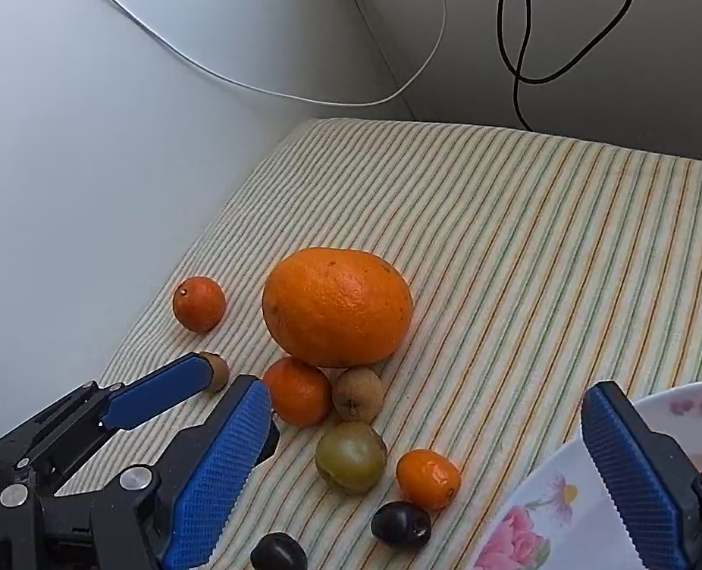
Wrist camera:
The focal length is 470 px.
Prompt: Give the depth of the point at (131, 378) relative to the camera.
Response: 342 mm

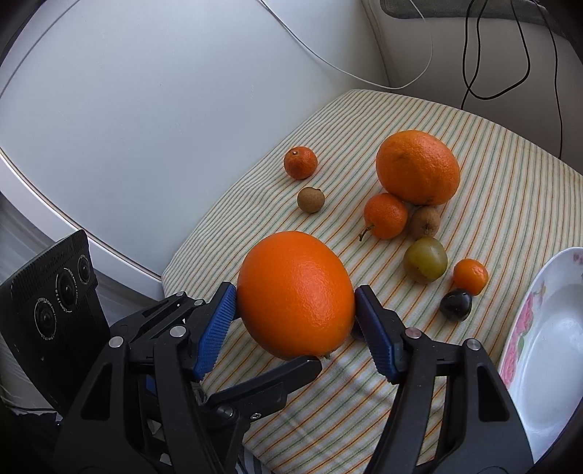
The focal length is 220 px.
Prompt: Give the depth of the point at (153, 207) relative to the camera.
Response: 263 mm

